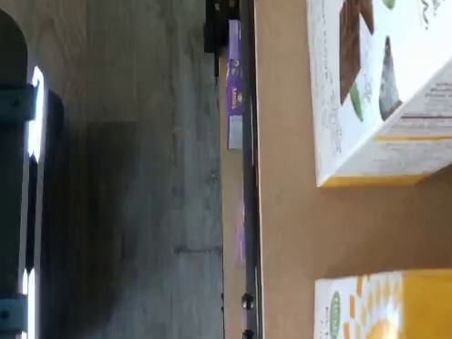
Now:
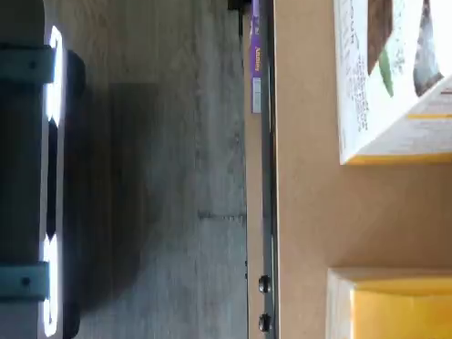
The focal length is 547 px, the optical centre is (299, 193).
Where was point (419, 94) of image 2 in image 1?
[384, 118]
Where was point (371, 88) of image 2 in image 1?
[343, 116]
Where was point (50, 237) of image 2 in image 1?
[29, 271]
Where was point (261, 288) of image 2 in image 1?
[245, 305]
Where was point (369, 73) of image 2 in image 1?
[342, 103]
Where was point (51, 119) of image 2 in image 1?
[32, 155]
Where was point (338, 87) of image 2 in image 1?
[314, 118]
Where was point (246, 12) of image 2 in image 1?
[222, 54]
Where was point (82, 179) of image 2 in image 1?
[58, 216]
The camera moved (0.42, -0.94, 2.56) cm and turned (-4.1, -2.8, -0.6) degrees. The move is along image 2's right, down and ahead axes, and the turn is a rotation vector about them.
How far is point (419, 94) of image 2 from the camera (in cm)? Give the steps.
Same point in image 1: (384, 118)
Lens distortion: small
Corrected for the turn = (384, 118) rotated by (4.1, 2.8, 0.6) degrees = (414, 78)
Shift in y = 78 - 94 = -16 px
Pixels from centre = 78 - 193 = -115 px
Depth = (focal length * move down - pixels from centre * move ahead) / shift = (547 * (-0.94) - (-115) * 2.56) / (-16) = (-514.18 - (-294.4)) / (-16) = -219.78 / (-16) = 13.7 cm
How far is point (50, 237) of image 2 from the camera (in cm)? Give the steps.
Same point in image 1: (29, 271)
Lens distortion: small
Corrected for the turn = (29, 271) rotated by (4.1, 2.8, 0.6) degrees = (63, 227)
Shift in x = 63 - 50 = 13 px
Pixels from centre = 63 - 299 = -236 px
Depth = (focal length * move right - pixels from centre * move ahead) / shift = (547 * 0.42 - (-236) * 2.56) / 13 = (229.74 - (-604.16)) / 13 = 833.9 / 13 = 64.1 cm
